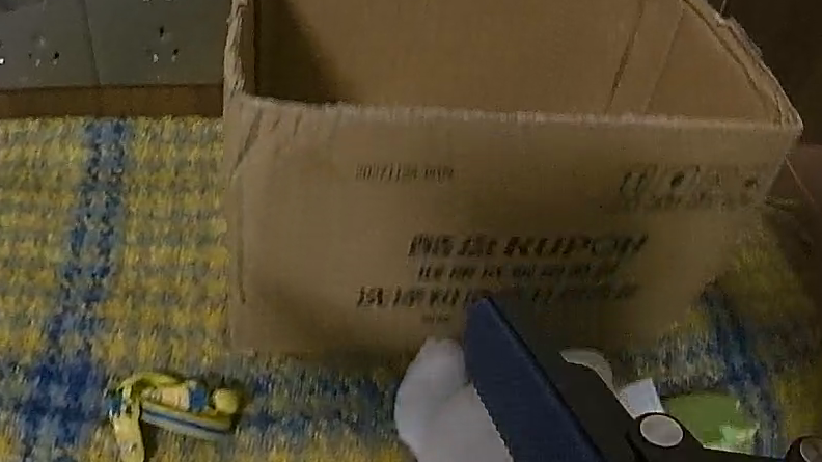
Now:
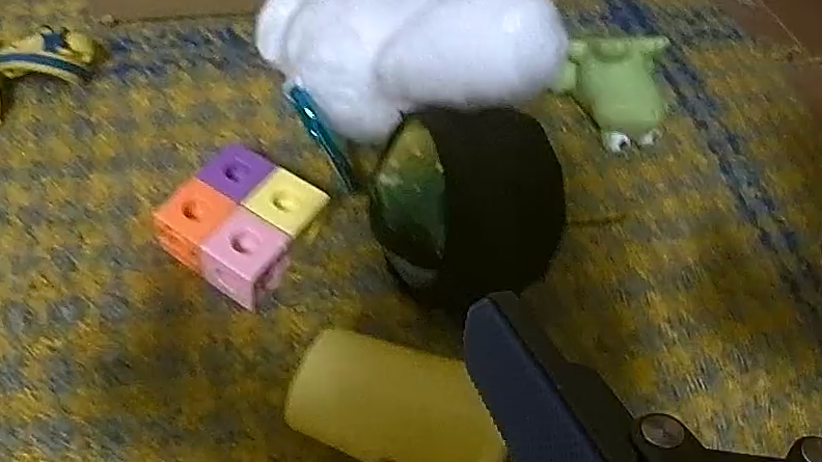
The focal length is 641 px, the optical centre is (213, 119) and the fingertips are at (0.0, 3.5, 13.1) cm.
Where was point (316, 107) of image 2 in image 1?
out of view
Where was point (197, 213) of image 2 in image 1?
out of view
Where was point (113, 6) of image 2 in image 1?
[256, 343]
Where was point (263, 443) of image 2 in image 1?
out of view
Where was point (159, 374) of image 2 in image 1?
out of view
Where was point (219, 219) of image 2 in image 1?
out of view
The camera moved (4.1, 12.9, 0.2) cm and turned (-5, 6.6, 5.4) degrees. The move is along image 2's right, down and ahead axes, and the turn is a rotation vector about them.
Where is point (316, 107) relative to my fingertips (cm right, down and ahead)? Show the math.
Match in image 1: out of view, so can't triangulate
Depth ≈ 20.5 cm
Right of the camera = (x - centre x) · depth / focal length = (316 - 213) · 20.5 / 641 = 3.3 cm
Down from the camera = (y - centre y) · depth / focal length = (107 - 119) · 20.5 / 641 = -0.4 cm
Offset = (right, down, depth) - fingertips = (3.3, -0.4, 20.5) - (0.0, 3.5, 13.1) = (3.3, -3.9, 7.4) cm
Is that point where the fingertips would close? no
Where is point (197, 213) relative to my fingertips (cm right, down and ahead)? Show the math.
Match in image 1: out of view, so can't triangulate
Depth ≈ 19.9 cm
Right of the camera = (x - centre x) · depth / focal length = (197 - 213) · 19.9 / 641 = -0.5 cm
Down from the camera = (y - centre y) · depth / focal length = (213 - 119) · 19.9 / 641 = 2.9 cm
Offset = (right, down, depth) - fingertips = (-0.5, 2.9, 19.9) - (0.0, 3.5, 13.1) = (-0.5, -0.6, 6.8) cm
Is that point where the fingertips would close? no
